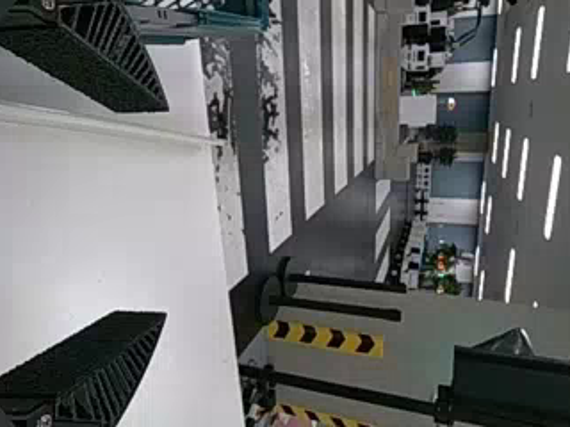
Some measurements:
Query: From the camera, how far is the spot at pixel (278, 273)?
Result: 2.81 m
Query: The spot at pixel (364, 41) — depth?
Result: 5.00 m
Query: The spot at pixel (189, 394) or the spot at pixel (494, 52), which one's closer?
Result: the spot at pixel (189, 394)
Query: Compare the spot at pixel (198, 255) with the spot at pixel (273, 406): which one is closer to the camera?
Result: the spot at pixel (198, 255)
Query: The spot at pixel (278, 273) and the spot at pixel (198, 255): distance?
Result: 2.28 m
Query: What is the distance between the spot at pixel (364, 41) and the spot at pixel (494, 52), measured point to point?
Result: 9.61 m
